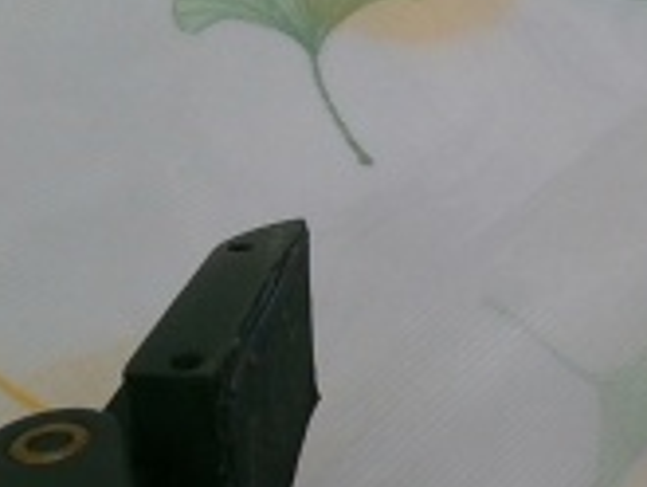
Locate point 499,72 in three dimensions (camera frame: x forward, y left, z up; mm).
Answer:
(195, -41, 39)

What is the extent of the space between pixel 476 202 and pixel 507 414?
46mm

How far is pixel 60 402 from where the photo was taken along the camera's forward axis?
6.11 inches

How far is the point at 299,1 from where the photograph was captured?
0.195 m

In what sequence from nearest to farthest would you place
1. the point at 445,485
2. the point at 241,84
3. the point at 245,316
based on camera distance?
the point at 245,316
the point at 445,485
the point at 241,84

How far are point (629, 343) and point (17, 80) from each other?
135 millimetres

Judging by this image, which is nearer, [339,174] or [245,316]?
[245,316]

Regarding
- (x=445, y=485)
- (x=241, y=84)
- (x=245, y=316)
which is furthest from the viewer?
(x=241, y=84)

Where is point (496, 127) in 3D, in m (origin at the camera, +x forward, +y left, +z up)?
(0.189, -0.039, 0.026)

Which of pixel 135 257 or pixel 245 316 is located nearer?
pixel 245 316

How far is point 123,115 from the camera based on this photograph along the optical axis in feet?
0.586

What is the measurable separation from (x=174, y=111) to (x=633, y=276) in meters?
0.103

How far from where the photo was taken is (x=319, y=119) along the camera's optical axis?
18.4 centimetres

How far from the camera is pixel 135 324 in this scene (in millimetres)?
162

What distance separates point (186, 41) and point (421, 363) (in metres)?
0.084

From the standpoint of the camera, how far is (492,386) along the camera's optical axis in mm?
165

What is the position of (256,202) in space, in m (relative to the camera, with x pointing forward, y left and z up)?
(0.175, 0.013, 0.008)

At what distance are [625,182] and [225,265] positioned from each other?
0.122 meters

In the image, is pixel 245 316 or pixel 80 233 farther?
pixel 80 233

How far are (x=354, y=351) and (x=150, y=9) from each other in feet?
0.279

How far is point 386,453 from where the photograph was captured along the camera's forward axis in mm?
158

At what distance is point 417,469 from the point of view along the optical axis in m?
0.158

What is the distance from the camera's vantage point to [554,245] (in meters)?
0.179
